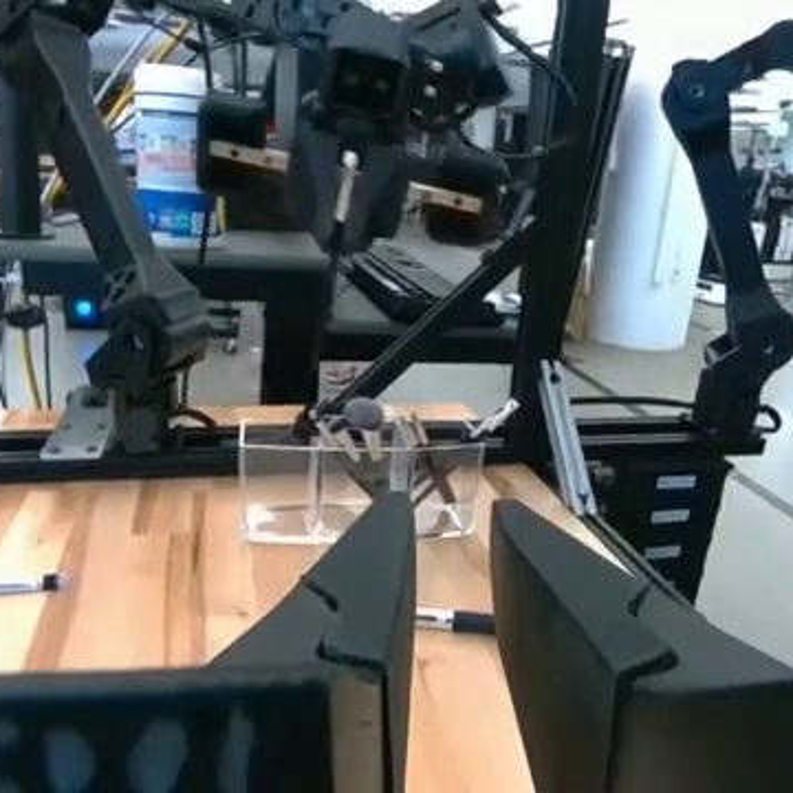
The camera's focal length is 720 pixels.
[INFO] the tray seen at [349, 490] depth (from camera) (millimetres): 545
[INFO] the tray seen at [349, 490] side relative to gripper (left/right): left
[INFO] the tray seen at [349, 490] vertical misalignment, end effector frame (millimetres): down 193
